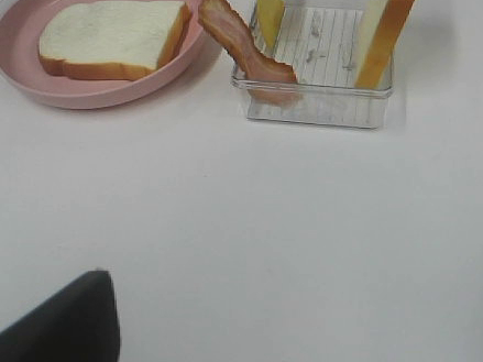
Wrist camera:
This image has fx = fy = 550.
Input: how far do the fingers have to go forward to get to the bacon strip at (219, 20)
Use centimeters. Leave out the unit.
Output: 34.8
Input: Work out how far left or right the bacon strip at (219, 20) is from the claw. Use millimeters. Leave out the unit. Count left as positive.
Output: +56
